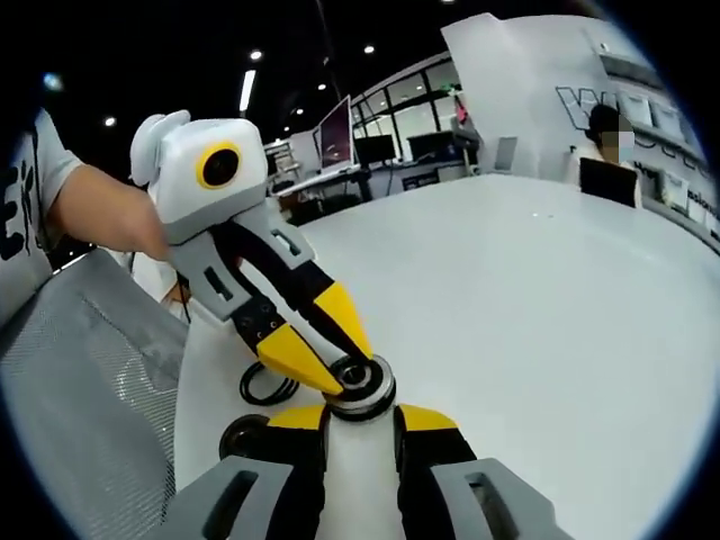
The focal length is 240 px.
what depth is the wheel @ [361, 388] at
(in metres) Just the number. 0.119
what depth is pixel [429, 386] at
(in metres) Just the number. 0.133
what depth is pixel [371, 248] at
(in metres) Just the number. 0.350
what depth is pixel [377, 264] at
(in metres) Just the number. 0.295
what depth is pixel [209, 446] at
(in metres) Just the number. 0.110
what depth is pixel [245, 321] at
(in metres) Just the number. 0.111
